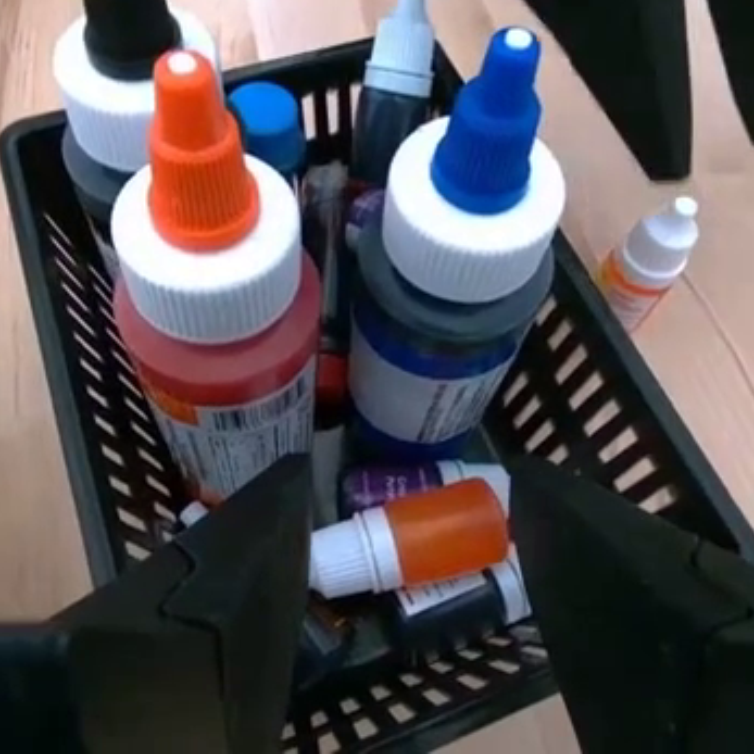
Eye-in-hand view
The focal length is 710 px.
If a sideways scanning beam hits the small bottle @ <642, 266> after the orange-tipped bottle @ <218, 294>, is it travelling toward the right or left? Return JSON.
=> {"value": "right"}
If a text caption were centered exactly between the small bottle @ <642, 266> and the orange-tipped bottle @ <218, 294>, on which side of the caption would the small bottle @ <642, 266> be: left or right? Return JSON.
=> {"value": "right"}
